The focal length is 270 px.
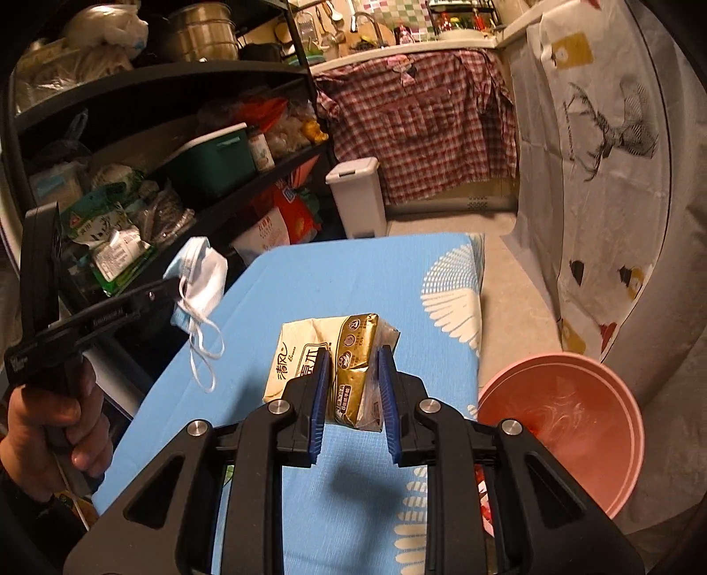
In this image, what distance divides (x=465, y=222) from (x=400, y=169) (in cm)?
38.8

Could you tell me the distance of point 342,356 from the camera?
0.387 ft

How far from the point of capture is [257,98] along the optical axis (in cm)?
74.7

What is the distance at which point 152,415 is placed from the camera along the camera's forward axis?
0.303 metres

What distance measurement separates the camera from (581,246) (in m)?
0.407

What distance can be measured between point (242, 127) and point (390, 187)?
72.9 cm

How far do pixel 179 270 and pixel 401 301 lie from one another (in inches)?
11.39

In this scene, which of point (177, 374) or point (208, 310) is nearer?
point (208, 310)

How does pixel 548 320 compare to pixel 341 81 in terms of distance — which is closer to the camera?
pixel 548 320

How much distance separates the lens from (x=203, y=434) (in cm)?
5.8

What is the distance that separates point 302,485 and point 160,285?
0.226 m

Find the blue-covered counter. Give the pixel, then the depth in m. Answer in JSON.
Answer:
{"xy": [353, 283], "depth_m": 0.450}

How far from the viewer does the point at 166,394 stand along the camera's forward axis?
1.097 feet

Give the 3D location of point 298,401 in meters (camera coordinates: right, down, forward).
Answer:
(-0.018, 0.036, 0.082)

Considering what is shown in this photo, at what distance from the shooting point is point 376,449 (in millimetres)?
228

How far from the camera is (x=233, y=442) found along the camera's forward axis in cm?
6.3

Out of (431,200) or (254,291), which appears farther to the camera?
(431,200)

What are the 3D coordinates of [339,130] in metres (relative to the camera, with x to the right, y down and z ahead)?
(-0.061, -0.709, 1.060)

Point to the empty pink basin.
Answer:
(574, 424)
